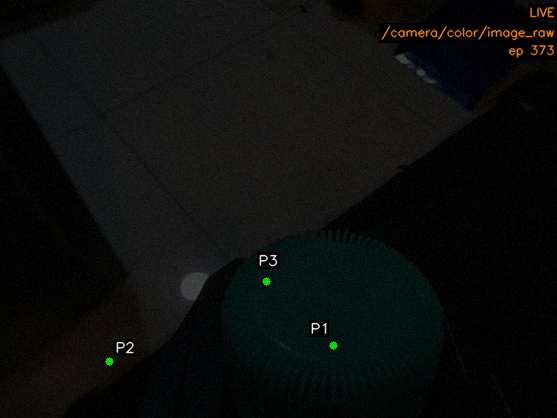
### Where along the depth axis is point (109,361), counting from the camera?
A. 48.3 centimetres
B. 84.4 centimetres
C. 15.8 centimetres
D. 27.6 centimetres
B

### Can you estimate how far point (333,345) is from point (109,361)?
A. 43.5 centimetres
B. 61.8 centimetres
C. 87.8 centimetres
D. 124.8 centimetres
C

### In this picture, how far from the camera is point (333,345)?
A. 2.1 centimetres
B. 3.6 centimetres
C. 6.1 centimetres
C

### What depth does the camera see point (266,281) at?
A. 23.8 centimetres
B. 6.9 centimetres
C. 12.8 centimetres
B

